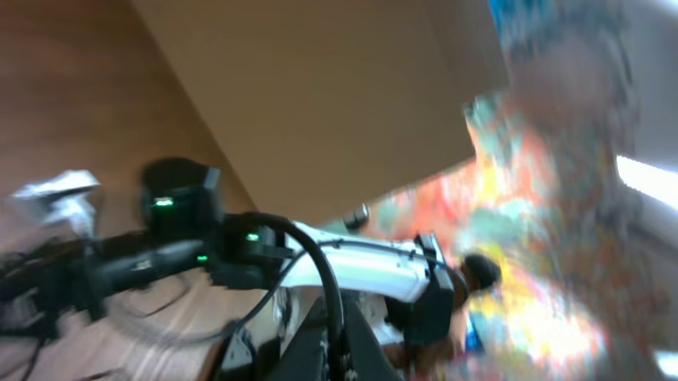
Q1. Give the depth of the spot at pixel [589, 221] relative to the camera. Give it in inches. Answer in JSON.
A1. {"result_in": 101.7}

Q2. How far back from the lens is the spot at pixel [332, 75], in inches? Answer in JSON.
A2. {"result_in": 34.2}

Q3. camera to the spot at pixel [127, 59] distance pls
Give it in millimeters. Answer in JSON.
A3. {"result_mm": 722}

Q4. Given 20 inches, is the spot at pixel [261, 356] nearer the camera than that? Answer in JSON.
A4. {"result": false}

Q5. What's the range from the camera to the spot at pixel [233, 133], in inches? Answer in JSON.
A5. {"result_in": 36.9}

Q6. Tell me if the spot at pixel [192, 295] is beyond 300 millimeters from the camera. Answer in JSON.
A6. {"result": true}

